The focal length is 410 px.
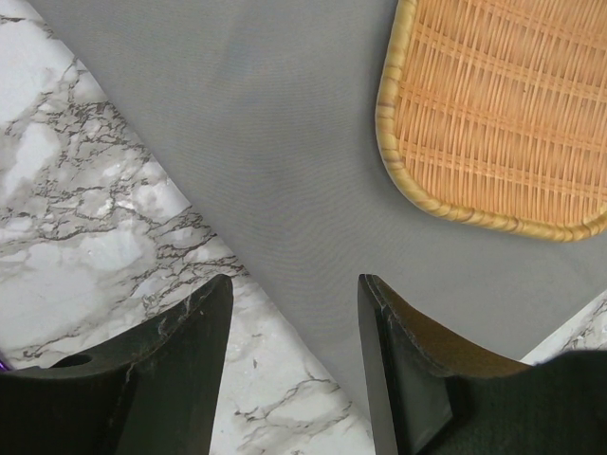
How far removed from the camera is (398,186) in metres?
0.234

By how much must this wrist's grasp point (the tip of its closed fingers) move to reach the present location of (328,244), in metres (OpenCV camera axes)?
(0.018, -0.010, 0.101)

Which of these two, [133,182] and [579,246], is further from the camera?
[579,246]

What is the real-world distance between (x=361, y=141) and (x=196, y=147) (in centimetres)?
9.4

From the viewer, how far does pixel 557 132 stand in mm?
264

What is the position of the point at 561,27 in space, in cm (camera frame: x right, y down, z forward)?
(16.3, -12.7, 25.4)

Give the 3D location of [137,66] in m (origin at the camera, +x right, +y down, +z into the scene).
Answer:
(-0.087, -0.084, 0.218)

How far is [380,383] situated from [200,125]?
17.2 cm

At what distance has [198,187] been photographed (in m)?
0.231

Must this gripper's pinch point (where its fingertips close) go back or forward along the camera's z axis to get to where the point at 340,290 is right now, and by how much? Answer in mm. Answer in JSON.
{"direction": "forward", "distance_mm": 107}

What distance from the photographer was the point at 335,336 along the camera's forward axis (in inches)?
10.26

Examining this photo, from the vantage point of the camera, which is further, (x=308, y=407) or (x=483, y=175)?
(x=308, y=407)

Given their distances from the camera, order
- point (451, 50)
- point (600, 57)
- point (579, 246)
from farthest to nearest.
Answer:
1. point (579, 246)
2. point (600, 57)
3. point (451, 50)

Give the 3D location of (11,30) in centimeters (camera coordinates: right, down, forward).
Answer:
(-14.6, -9.9, 21.0)

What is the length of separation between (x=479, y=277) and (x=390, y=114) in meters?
0.130

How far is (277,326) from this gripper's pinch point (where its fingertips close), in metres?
0.123

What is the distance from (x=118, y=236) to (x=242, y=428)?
5.81 inches

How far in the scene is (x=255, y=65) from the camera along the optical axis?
0.226m

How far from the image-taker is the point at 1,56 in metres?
0.211

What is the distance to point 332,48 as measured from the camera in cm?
23.2

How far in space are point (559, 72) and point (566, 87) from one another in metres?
0.011

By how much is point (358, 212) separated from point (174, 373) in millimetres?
180

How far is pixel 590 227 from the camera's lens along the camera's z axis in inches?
10.50

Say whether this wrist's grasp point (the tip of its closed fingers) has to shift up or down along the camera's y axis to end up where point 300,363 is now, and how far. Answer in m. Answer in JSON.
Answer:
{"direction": "down", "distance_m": 0.070}

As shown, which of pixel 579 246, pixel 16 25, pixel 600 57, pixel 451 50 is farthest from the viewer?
pixel 579 246

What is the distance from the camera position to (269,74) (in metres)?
0.227

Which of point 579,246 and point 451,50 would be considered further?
point 579,246
